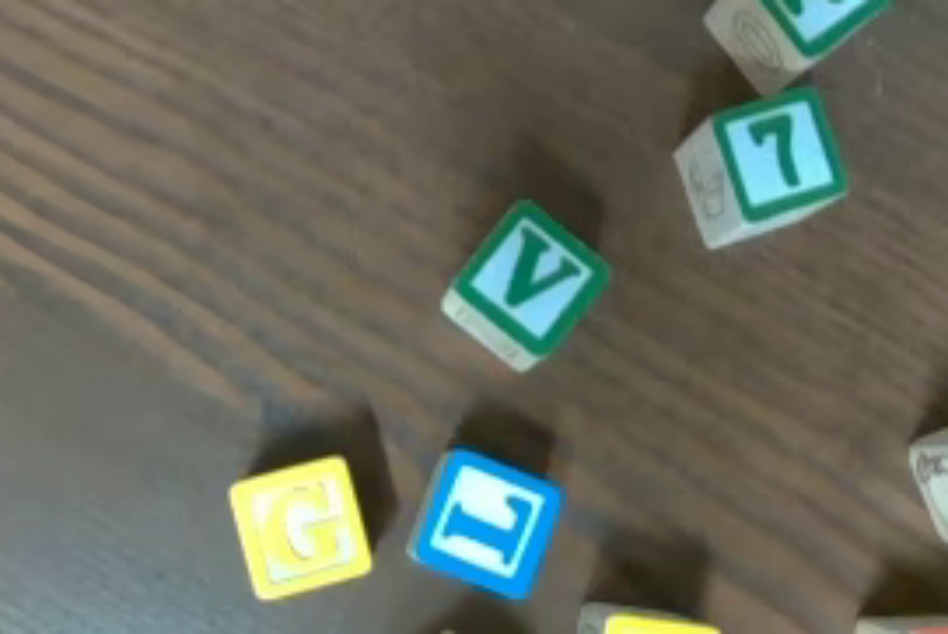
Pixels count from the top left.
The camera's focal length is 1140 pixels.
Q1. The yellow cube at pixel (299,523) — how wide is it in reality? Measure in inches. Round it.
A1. 1

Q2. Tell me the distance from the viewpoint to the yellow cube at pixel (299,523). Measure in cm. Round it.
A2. 28

